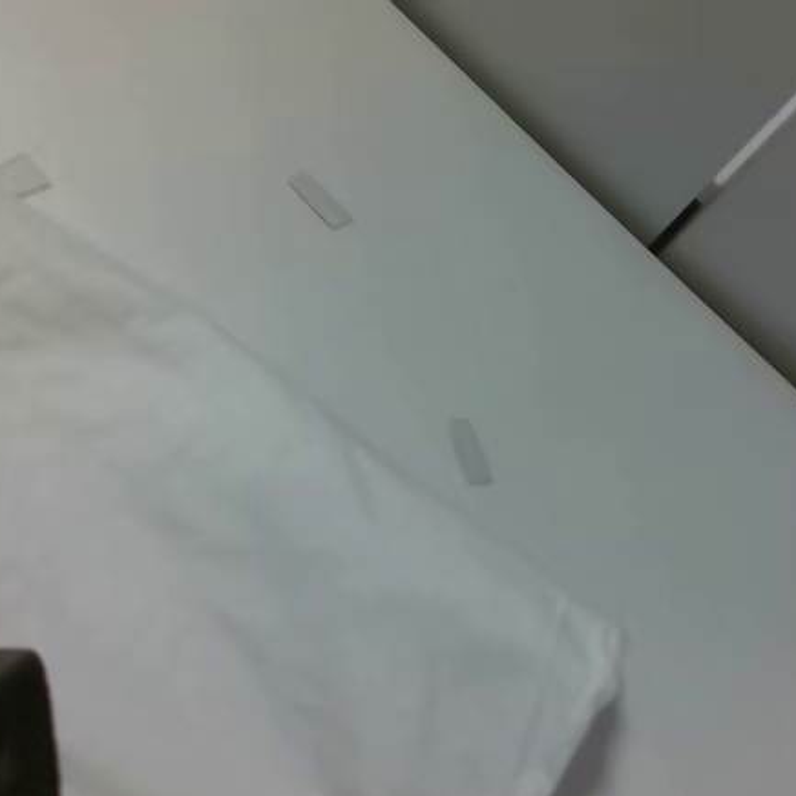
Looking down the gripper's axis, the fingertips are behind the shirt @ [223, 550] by 26.1 centimeters.
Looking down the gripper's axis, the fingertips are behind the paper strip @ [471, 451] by 33.0 centimeters.
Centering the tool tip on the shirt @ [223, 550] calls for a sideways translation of 8.2 centimeters to the left.
